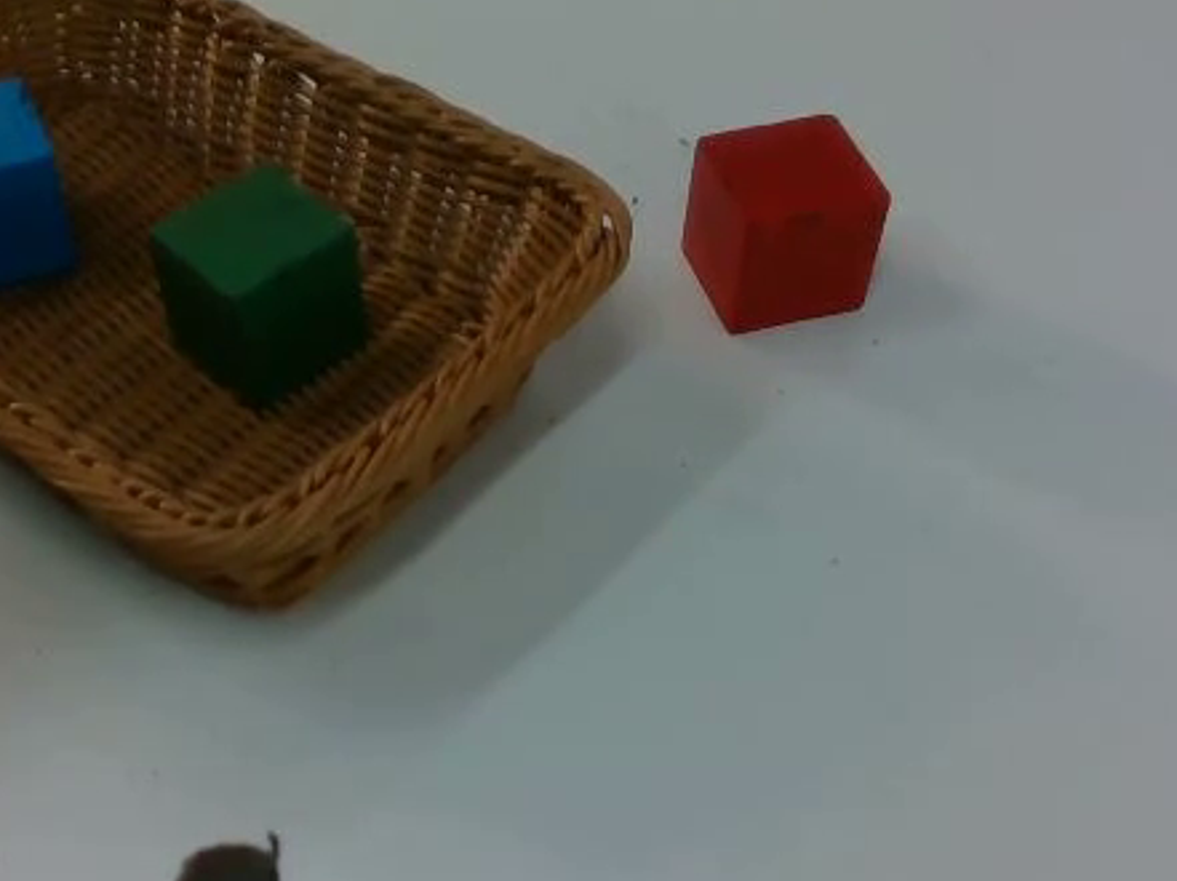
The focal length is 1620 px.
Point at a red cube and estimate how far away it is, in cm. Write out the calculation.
Location: (786, 220)
Edge pixels: (685, 241), (890, 204)
Apparent size = sqrt((890 - 685)^2 + (241 - 204)^2) = 208 px
Actual size: about 7.2 cm
Depth = focal length * actual size / apparent size = 1620 * 7.2 / 208 = 56.1 cm
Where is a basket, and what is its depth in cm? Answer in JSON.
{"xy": [302, 548], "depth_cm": 46.0}
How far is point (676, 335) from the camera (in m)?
0.56
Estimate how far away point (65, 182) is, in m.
0.62
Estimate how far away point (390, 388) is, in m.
0.54
